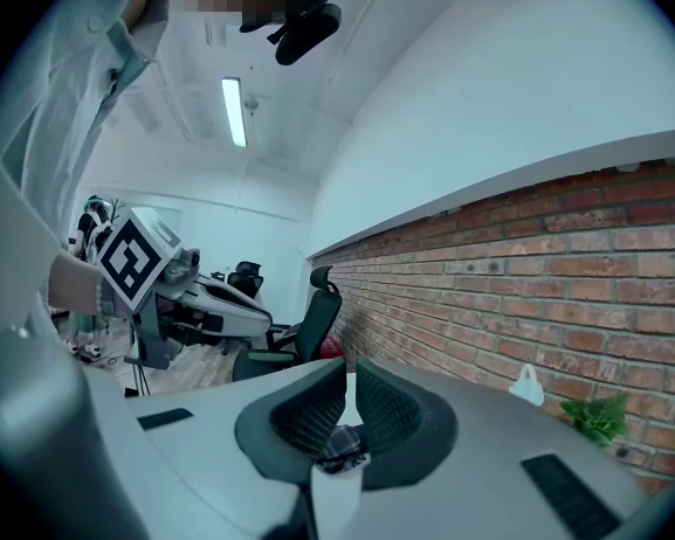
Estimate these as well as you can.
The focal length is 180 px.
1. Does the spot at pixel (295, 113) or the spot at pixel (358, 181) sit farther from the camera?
spot at pixel (295, 113)
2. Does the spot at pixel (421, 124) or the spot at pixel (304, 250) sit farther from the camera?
spot at pixel (304, 250)
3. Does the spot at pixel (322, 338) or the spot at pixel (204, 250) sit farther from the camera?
spot at pixel (204, 250)
